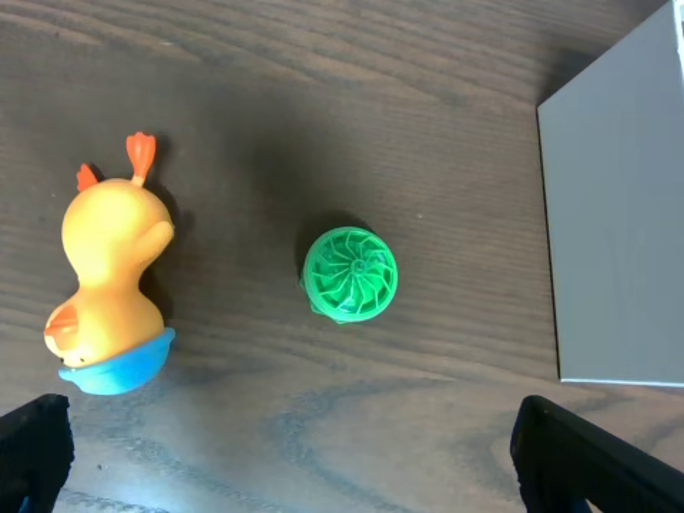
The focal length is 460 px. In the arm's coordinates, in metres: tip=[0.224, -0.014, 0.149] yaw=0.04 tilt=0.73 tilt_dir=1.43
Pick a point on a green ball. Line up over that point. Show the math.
Green ball: at (349, 271)
Going straight down, the gripper lands at: (236, 393)
Gap right in the picture ≈ 0.056 m
Gap up in the picture ≈ 0.063 m
Picture right, in the arm's axes = (cos(yaw), sin(yaw)) = (cos(0.04), sin(0.04)) = (0.999, 0.040)
Picture up, in the arm's axes = (-sin(yaw), cos(yaw)) = (-0.040, 0.999)
Move = gap right · picture right + gap up · picture up = 0.056 · (0.999, 0.040) + 0.063 · (-0.040, 0.999) = (0.053, 0.065) m
New position = tip + move = (0.224, -0.014) + (0.053, 0.065) = (0.277, 0.051) m
Length of the move = √(0.053² + 0.065²) = 0.084 m
Lined up already (within 0.02 m)? 0.084 ≥ 0.02, so no
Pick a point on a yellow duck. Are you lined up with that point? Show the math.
Yellow duck: at (111, 285)
Going straight down, the gripper lands at: (236, 393)
Gap right in the picture ≈ -0.062 m
Gap up in the picture ≈ 0.050 m
Picture right, in the arm's axes = (cos(yaw), sin(yaw)) = (cos(0.04), sin(0.04)) = (0.999, 0.040)
Picture up, in the arm's axes = (-sin(yaw), cos(yaw)) = (-0.040, 0.999)
Move = gap right · picture right + gap up · picture up = -0.062 · (0.999, 0.040) + 0.050 · (-0.040, 0.999) = (-0.064, 0.047) m
New position = tip + move = (0.224, -0.014) + (-0.064, 0.047) = (0.160, 0.033) m
Length of the move = √((-0.064)² + 0.047²) = 0.079 m
Lined up (within 0.02 m)? 0.079 ≥ 0.02, so no
